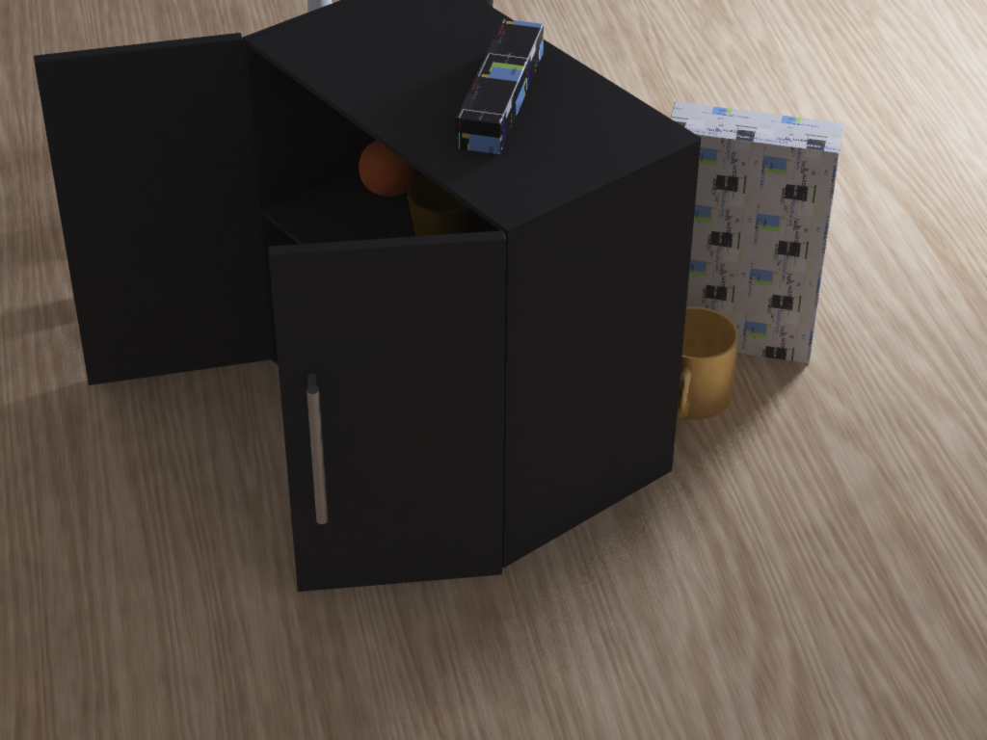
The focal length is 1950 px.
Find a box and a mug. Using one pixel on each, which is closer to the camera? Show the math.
Box: pixel (499, 87), depth ~ 179.7 cm
Mug: pixel (709, 373), depth ~ 208.1 cm
Comparison: 179.7 < 208.1
Closer: box
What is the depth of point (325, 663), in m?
1.852
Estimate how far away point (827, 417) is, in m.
2.125
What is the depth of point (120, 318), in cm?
210.8
